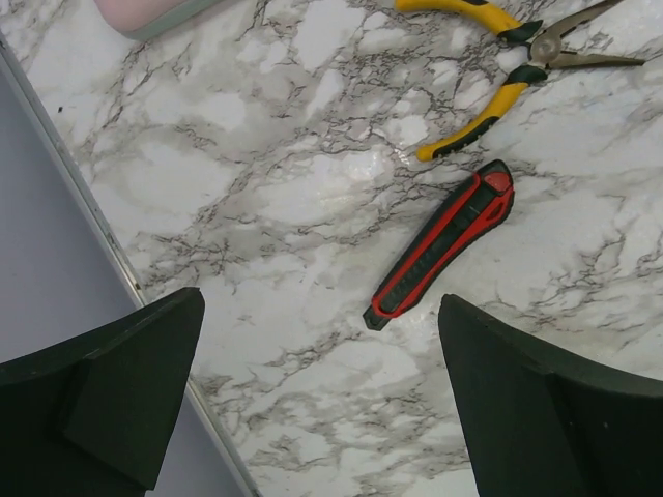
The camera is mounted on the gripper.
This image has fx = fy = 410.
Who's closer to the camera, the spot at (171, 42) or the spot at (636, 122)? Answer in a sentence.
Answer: Measured from the camera, the closer of the spot at (171, 42) and the spot at (636, 122) is the spot at (636, 122).
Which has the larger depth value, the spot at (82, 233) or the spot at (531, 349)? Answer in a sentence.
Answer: In this photo, of the spot at (82, 233) and the spot at (531, 349), the more distant one is the spot at (82, 233).
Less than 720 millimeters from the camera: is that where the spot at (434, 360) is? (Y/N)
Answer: Y
